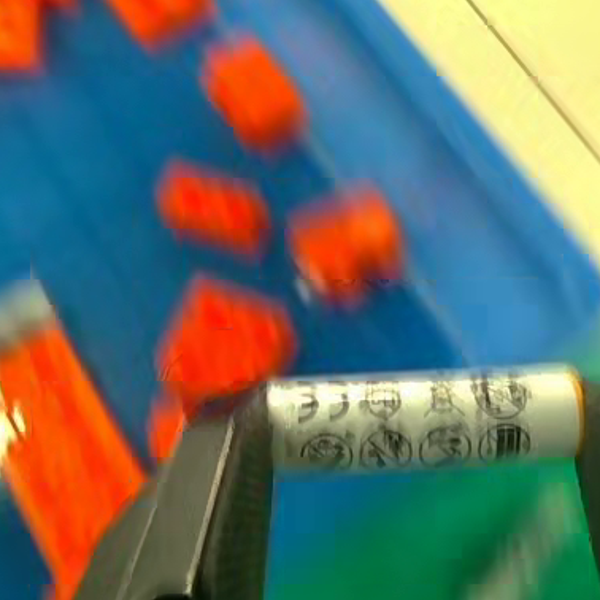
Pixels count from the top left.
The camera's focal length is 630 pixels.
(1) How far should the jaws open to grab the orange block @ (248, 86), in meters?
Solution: Probably around 0.028 m.
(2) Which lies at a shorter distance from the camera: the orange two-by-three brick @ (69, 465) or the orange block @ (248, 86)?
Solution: Closer: the orange two-by-three brick
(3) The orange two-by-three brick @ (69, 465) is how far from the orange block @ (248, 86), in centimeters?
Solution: 14.6 cm or so.
